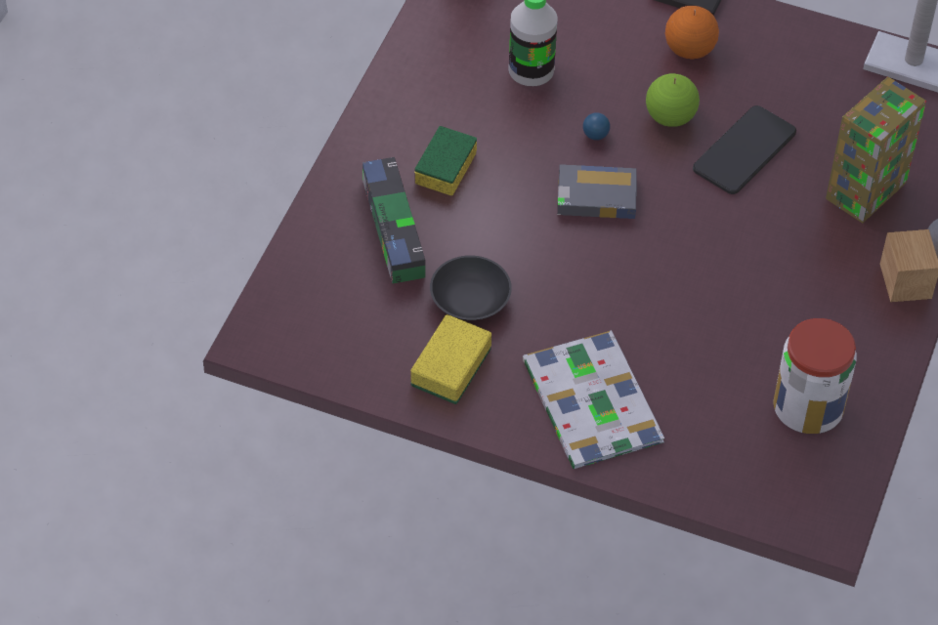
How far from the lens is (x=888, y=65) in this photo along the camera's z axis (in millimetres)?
3426

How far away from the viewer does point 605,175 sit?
3.286 m

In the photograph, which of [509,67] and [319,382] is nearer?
[319,382]

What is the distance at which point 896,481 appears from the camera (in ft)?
13.325

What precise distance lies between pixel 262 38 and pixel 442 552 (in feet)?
3.911

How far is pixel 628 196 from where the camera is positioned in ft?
10.709

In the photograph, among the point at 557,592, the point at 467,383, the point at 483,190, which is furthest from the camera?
the point at 557,592

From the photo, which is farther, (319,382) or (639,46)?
(639,46)

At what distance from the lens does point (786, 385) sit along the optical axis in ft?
9.881

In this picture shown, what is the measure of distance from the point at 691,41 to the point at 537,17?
0.230 m

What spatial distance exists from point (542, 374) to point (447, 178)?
1.084 ft

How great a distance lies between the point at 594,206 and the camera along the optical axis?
3.253 meters

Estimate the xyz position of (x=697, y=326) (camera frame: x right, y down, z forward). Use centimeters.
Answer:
(29.5, 1.8, 316.1)

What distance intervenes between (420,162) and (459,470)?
0.909 meters

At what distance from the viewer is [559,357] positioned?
10.220 feet

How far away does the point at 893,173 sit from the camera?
3250mm

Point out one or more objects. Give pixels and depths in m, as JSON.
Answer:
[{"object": "ball", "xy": [596, 126], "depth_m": 3.324}]

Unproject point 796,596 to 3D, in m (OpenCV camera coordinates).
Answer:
(0.526, 0.455, 3.925)
